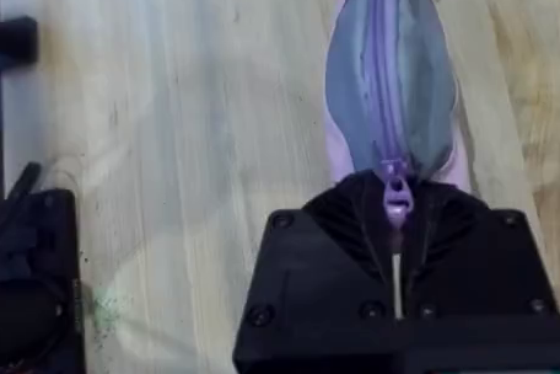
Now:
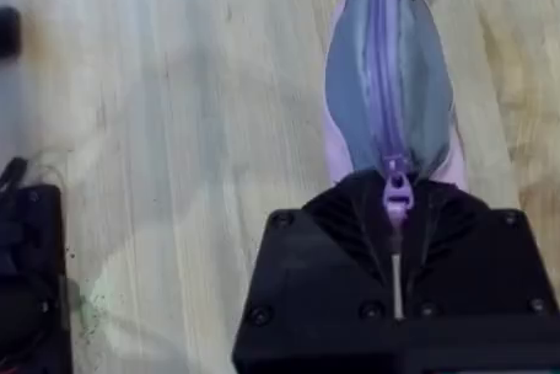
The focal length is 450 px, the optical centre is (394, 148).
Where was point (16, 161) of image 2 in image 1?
[31, 166]
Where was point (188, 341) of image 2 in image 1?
[198, 345]
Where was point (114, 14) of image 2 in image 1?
[126, 19]
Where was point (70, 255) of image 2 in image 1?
[84, 259]
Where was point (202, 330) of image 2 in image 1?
[211, 334]
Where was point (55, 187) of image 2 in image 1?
[70, 192]
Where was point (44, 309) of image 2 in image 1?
[58, 313]
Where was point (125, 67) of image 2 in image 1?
[136, 71]
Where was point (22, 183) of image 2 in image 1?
[37, 188]
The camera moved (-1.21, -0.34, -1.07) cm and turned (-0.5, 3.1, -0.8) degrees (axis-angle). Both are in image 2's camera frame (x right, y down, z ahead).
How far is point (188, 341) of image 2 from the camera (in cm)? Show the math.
Match in image 1: (198, 345)
Lens distortion: small
Corrected for the turn = (198, 345) rotated by (0.5, -3.1, 0.8) degrees = (166, 342)
Shift in x = 166 - 188 = -22 px
Pixels from centre = 166 - 394 = -228 px
Depth = (focal length × move right - pixels from centre × move ahead) / shift = (450 × (-1.21) - (-228) × (-1.07)) / (-22) = (-544.5 - 243.96) / (-22) = -788.46 / (-22) = 35.8 cm
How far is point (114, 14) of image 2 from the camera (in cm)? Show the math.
Match in image 1: (126, 19)
Lens distortion: small
Corrected for the turn = (126, 19) rotated by (0.5, -3.1, 0.8) degrees = (93, 6)
Shift in x = 93 - 114 = -21 px
Pixels from centre = 93 - 394 = -301 px
Depth = (focal length × move right - pixels from centre × move ahead) / shift = (450 × (-1.21) - (-301) × (-1.07)) / (-21) = (-544.5 - 322.07) / (-21) = -866.57 / (-21) = 41.3 cm
